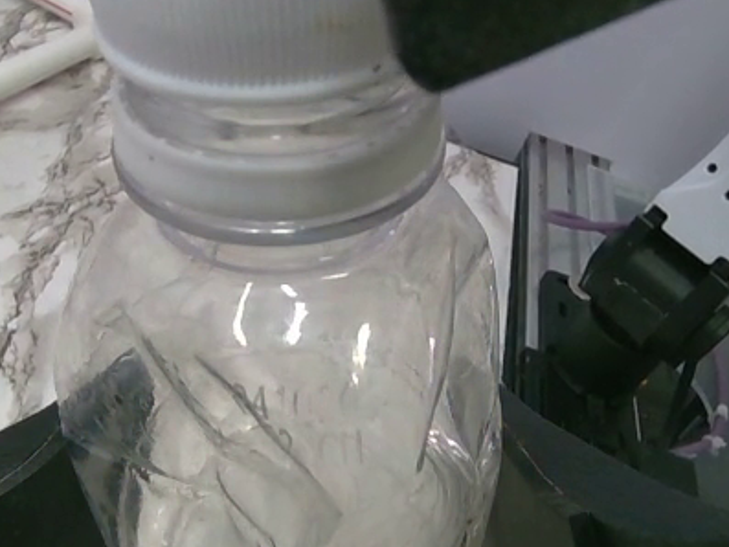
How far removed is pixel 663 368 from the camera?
0.569m

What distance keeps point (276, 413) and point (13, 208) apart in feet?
1.567

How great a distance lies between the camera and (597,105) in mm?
729

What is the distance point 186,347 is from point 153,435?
0.012m

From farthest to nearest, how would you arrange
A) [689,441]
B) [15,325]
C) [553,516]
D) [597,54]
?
[597,54], [689,441], [15,325], [553,516]

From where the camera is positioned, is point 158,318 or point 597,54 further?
point 597,54

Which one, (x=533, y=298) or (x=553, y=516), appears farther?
(x=533, y=298)

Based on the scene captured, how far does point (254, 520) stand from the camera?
0.264 ft

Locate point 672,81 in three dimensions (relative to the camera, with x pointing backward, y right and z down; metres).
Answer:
(-0.694, 0.291, -0.181)

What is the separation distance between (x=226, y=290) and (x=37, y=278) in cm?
42.5

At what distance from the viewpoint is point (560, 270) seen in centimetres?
62.3

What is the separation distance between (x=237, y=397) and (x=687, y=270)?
0.402 m

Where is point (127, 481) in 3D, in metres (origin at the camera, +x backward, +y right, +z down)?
(-0.086, -0.029, 0.026)

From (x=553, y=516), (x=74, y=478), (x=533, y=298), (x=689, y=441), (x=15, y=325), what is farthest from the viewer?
(x=533, y=298)

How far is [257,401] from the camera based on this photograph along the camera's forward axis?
0.249ft

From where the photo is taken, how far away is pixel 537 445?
9.7cm

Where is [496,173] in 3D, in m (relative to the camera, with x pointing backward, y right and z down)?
(-0.707, 0.128, -0.097)

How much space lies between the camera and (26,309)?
43.6 cm

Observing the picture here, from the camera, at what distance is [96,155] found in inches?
21.67

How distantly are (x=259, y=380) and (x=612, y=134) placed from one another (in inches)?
28.95

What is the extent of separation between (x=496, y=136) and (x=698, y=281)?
15.17 inches

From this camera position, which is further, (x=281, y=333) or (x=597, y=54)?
(x=597, y=54)

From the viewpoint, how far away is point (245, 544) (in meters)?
0.082
